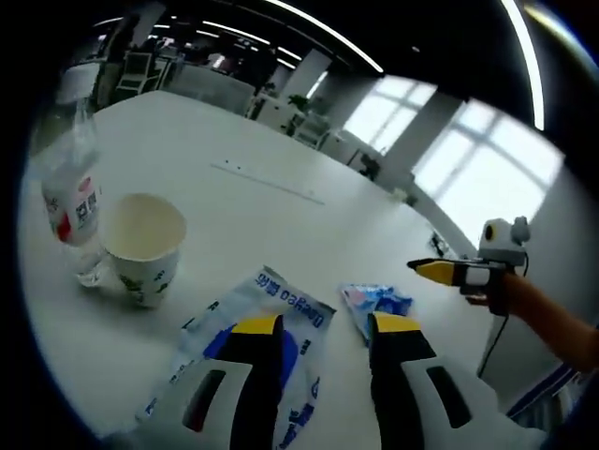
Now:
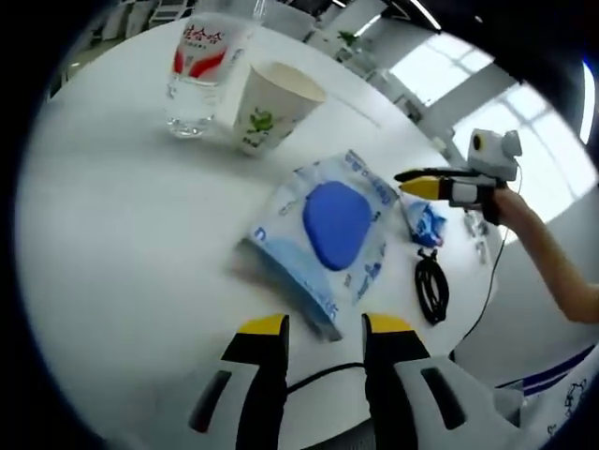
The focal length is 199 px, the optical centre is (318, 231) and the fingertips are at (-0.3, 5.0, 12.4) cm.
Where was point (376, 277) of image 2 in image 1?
[308, 420]
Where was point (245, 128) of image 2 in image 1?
[125, 286]
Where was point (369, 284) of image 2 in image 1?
[297, 432]
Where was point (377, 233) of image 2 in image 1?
[306, 369]
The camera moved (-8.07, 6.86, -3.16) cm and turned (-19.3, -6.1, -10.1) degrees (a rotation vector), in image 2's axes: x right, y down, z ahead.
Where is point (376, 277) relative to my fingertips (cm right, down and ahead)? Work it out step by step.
Match in image 1: (308, 420)
Lens distortion: too large to triangulate
Estimated depth ≈ 20.7 cm
Right of the camera ≈ 6.3 cm
Down from the camera ≈ 5.0 cm
Offset = (right, down, depth) − fingertips = (6.3, 5.0, 20.7) − (-0.3, 5.0, 12.4) = (6.6, 0.0, 8.3) cm
Would closing now pinch that exact spot? no
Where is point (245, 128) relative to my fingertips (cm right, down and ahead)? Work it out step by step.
Match in image 1: (125, 286)
Lens distortion: too large to triangulate
Estimated depth ≈ 14.6 cm
Right of the camera ≈ -6.3 cm
Down from the camera ≈ -8.8 cm
Offset = (right, down, depth) − fingertips = (-6.3, -8.8, 14.6) − (-0.3, 5.0, 12.4) = (-6.0, -13.8, 2.2) cm
Would closing now pinch that exact spot? no
